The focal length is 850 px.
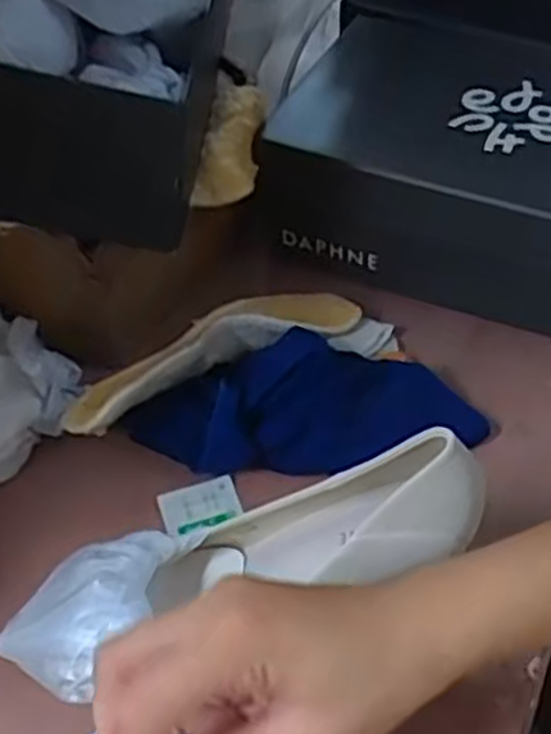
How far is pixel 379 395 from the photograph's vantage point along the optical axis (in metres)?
0.526

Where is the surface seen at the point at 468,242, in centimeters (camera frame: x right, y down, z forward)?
(12.0, -7.6, 53.7)

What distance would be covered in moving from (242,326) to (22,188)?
0.144 meters

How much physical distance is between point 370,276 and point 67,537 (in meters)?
0.273

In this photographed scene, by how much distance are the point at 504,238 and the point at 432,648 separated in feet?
1.042

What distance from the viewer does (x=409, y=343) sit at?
571 mm

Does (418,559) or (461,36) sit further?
(461,36)

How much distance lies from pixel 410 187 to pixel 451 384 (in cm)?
12.3

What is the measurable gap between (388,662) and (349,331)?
1.055ft

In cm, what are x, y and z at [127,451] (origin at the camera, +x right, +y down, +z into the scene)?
(-8.9, 5.2, 52.4)

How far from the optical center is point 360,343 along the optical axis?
0.564 meters

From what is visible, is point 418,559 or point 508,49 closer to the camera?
point 418,559

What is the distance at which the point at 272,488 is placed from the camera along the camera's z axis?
20.02 inches

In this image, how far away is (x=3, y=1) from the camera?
435 mm

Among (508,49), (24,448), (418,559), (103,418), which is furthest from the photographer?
(508,49)

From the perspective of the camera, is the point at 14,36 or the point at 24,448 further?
the point at 24,448

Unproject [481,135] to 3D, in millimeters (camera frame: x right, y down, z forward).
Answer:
(136, -149, 576)

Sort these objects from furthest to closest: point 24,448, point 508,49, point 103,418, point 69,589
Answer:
point 508,49 → point 24,448 → point 103,418 → point 69,589

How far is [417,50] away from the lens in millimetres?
651

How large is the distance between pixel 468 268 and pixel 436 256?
0.022 m

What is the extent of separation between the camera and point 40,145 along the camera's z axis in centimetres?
46.2

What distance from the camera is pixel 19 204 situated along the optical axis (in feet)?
1.592

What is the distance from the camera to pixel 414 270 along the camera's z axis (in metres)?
0.583
